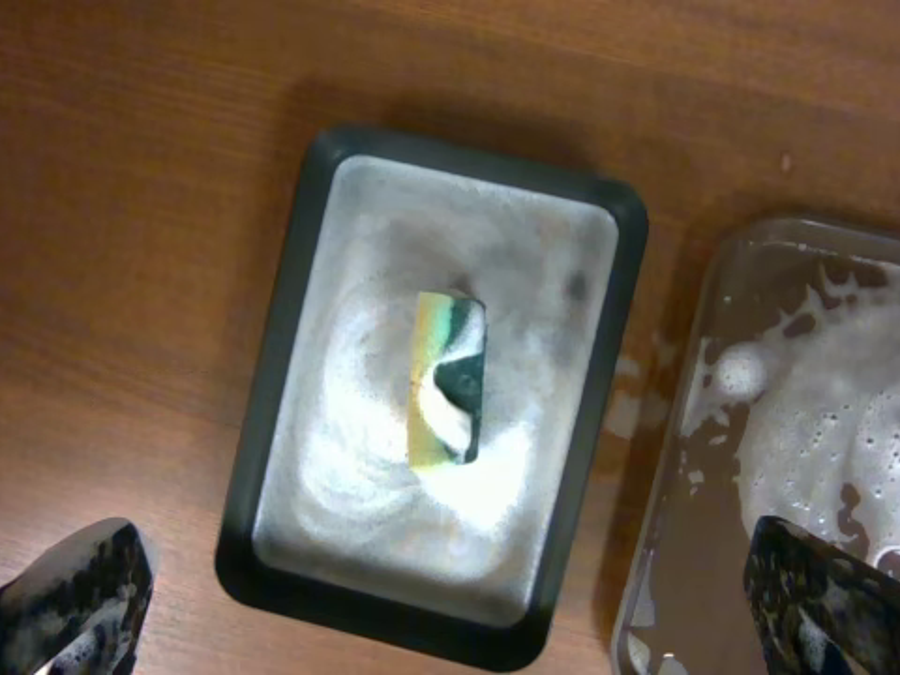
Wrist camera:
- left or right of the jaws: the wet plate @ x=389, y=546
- left
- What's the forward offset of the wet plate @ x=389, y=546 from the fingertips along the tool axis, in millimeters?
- ~201 millimeters
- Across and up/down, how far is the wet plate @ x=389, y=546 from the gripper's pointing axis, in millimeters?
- 37 millimeters to the left, 199 millimeters down
